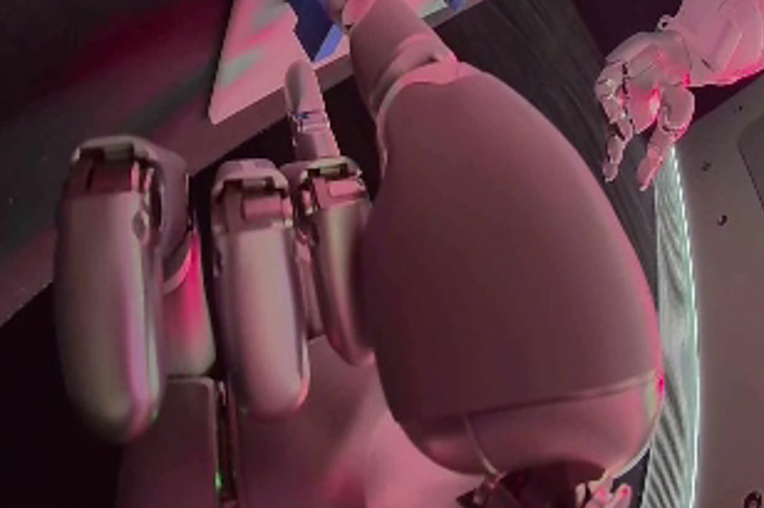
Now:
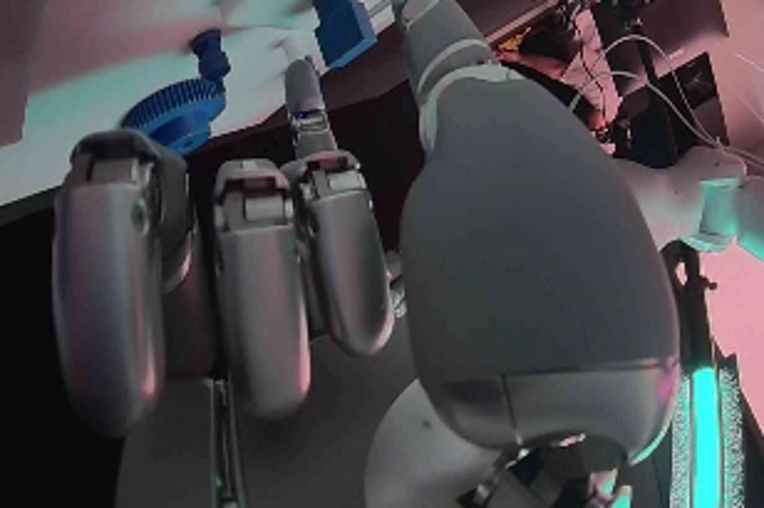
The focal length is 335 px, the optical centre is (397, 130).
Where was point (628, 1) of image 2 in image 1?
out of view
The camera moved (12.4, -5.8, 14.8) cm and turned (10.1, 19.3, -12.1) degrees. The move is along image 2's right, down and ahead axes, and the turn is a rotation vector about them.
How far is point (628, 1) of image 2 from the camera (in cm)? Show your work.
In image 1: out of view, so can't triangulate
Depth ≈ 61.7 cm
